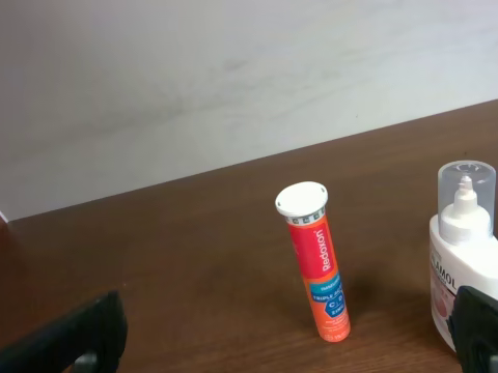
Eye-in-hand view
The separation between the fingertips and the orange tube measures 6 in.
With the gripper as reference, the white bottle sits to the right.
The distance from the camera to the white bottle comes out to 8 in.
